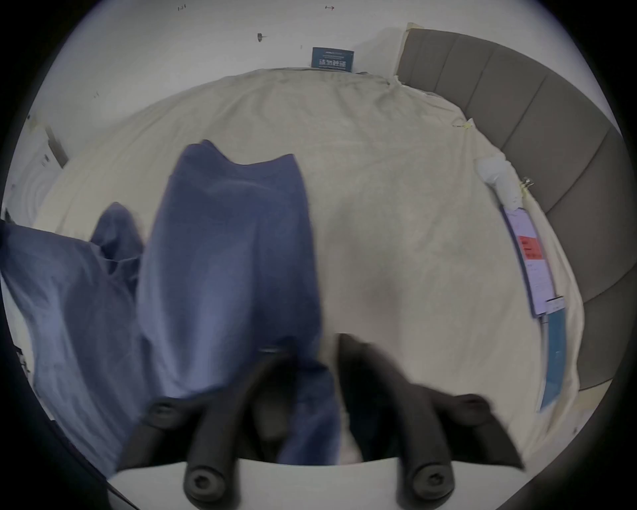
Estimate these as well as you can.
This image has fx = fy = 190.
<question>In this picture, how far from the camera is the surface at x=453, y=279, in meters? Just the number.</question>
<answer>0.143</answer>
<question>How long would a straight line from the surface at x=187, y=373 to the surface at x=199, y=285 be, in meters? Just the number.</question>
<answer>0.069</answer>
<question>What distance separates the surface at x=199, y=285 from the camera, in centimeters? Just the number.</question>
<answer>12.6</answer>
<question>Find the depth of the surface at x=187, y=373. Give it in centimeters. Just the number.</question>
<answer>9.7</answer>
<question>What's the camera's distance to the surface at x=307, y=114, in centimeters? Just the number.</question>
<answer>24.5</answer>
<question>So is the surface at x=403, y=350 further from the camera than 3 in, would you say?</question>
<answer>yes</answer>
